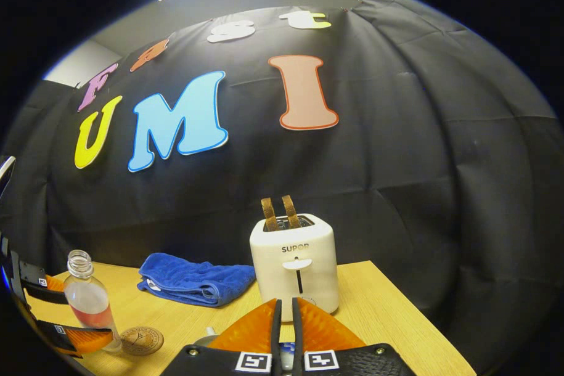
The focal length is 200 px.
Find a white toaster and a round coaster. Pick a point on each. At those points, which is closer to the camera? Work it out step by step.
White toaster: at (293, 253), depth ≈ 24.2 cm
Round coaster: at (142, 337), depth ≈ 18.9 cm
Compare the depths: 18.9 < 24.2
Closer to the camera: round coaster
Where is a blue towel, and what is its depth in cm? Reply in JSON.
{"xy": [194, 283], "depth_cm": 37.2}
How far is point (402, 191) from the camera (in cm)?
41.5
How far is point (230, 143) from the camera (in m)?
0.449
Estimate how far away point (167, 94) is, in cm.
42.6
